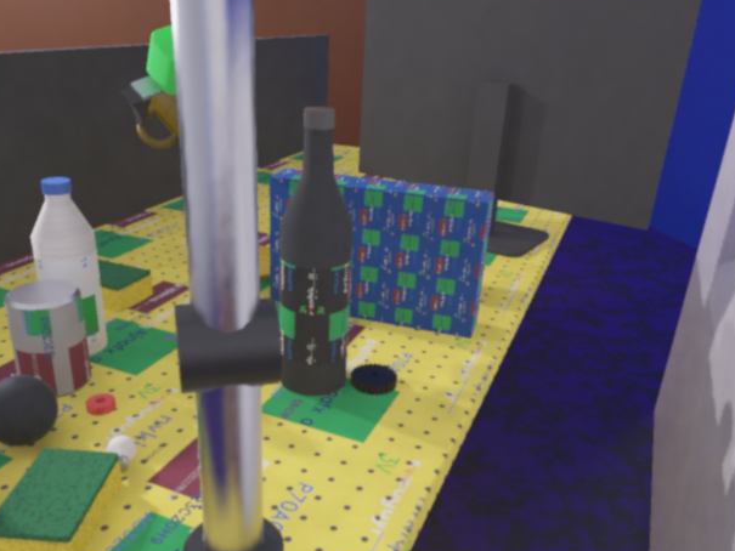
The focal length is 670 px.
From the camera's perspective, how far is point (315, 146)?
65.4cm

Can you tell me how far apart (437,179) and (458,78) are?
18.8 centimetres

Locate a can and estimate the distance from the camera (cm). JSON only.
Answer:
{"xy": [49, 334], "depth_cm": 66.6}

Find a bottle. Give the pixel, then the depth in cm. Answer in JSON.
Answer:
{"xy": [69, 255], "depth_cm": 73.4}

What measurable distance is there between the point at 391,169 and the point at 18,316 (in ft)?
2.797

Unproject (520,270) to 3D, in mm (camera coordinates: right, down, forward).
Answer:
(255, -9, 1134)

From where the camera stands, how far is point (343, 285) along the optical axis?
698mm

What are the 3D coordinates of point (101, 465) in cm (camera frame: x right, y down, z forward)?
(-22.4, 16.0, 55.0)

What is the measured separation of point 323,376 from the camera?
724 millimetres

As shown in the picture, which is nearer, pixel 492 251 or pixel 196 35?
pixel 196 35

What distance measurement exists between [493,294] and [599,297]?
1.880 metres

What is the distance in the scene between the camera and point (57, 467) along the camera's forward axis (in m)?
0.543

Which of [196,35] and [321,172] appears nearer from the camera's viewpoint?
[196,35]

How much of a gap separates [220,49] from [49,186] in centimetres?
46.4

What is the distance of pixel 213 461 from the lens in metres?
0.426

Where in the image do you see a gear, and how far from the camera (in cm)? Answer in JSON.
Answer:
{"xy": [101, 404], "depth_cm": 67.3}

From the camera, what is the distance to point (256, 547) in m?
0.465

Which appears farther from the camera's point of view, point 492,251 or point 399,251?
point 492,251

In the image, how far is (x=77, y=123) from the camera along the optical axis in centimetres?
114.0

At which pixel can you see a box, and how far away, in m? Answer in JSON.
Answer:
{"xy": [405, 250], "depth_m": 0.868}

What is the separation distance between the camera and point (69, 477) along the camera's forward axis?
533 mm
